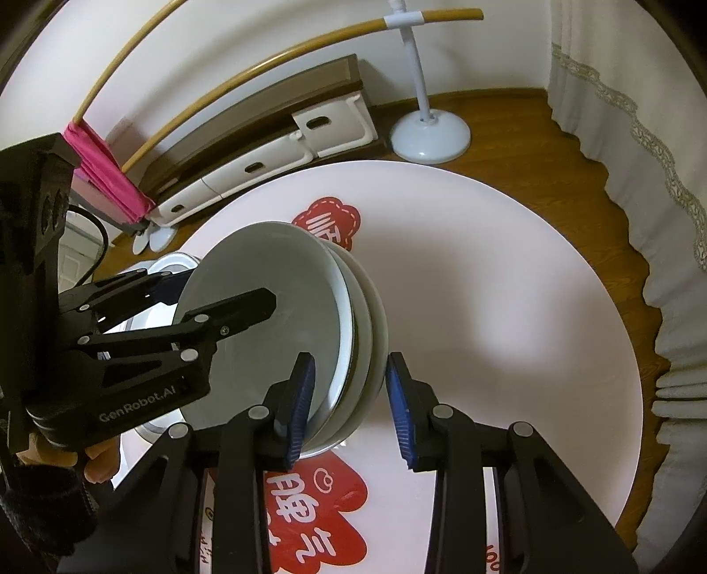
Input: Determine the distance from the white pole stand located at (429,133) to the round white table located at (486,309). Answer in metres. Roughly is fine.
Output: 1.11m
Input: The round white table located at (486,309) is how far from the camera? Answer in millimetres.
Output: 164mm
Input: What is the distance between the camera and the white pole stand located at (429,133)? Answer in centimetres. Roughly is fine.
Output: 100cm
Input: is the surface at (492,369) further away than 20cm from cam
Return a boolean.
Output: False
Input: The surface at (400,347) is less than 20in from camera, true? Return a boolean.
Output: True
